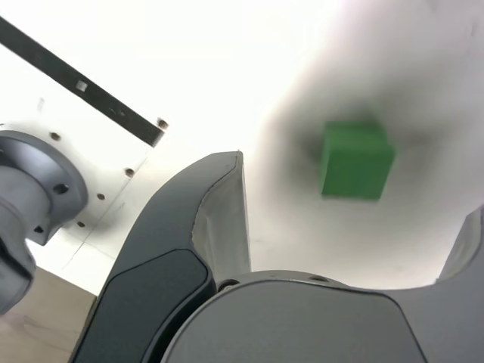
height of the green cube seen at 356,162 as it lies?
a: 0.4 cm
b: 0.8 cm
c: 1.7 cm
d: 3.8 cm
d
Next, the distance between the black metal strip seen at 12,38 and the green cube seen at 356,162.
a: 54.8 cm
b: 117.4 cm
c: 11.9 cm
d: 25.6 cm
d
